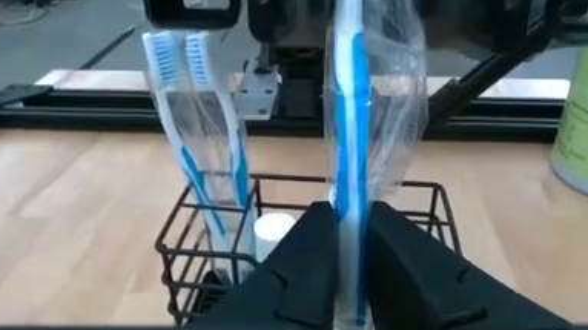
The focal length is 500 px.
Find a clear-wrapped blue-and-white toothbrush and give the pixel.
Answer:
(352, 82)

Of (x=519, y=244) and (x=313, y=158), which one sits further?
(x=313, y=158)

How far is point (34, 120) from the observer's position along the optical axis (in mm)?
573

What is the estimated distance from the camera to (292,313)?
0.062 metres

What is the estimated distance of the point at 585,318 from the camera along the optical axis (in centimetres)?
33.5

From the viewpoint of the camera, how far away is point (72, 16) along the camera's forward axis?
3.987 meters

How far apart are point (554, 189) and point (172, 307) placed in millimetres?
361

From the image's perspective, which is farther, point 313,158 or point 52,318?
point 313,158

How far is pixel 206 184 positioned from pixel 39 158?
31.9cm

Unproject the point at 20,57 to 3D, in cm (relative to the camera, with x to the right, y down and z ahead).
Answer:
(-178.4, -70.3, 320.4)

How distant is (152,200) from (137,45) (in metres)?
3.114

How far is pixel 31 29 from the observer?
145.14 inches

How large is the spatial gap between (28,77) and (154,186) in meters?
2.862

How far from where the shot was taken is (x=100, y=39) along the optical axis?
11.393ft

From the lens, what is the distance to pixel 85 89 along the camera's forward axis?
24.34 inches

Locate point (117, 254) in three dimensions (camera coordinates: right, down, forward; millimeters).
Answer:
(-139, 70, 398)

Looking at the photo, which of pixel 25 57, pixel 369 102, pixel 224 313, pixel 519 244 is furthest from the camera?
pixel 25 57

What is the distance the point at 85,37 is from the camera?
351.5 centimetres
